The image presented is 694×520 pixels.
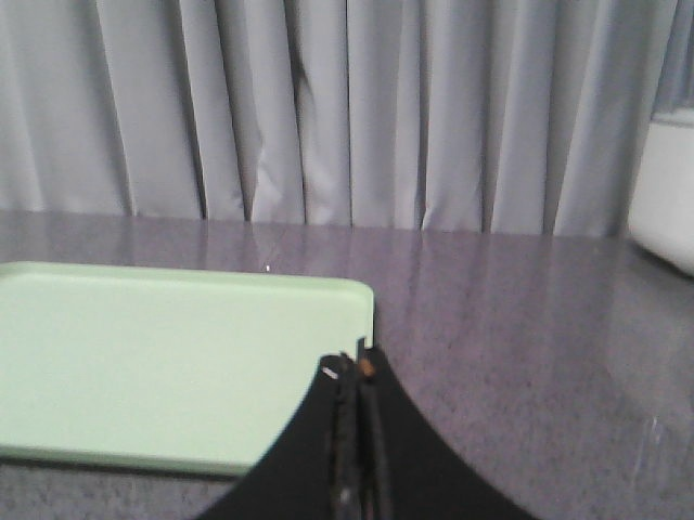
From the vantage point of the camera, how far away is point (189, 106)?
74.9 centimetres

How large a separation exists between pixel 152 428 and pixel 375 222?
503mm

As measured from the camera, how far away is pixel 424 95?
713mm

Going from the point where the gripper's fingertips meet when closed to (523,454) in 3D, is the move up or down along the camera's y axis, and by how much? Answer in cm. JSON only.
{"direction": "down", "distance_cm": 8.6}

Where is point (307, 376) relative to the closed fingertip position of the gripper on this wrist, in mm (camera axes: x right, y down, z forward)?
(-28, 58, 257)

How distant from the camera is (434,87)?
2.288ft

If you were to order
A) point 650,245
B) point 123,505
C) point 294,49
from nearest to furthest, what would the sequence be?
point 123,505, point 650,245, point 294,49

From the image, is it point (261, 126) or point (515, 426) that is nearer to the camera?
point (515, 426)

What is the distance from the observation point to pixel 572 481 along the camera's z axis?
0.937 feet

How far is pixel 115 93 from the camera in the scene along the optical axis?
728mm

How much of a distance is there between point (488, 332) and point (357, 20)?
43.7cm

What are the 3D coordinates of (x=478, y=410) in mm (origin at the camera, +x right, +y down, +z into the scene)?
(87, 105, 345)

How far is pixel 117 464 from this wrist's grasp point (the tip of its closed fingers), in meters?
0.224

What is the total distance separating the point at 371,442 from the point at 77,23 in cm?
79.5

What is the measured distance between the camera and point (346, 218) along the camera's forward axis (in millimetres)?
775

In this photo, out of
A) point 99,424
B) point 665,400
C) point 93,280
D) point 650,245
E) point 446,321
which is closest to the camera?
point 99,424

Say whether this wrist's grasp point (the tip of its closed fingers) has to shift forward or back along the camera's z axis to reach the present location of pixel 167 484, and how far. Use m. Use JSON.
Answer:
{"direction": "forward", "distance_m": 0.159}

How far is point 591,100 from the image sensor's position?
2.274ft

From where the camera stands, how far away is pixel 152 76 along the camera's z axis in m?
0.720

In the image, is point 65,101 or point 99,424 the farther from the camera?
point 65,101

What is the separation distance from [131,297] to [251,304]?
0.111 metres

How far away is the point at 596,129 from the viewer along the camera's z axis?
70.9 centimetres

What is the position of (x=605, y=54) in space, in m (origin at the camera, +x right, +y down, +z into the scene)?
(0.325, -0.239, 0.667)

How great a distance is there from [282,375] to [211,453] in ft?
0.284

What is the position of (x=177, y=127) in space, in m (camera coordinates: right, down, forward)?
(-0.230, -0.167, 0.743)

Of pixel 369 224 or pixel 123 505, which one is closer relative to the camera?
pixel 123 505

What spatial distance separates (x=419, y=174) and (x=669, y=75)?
1.076ft
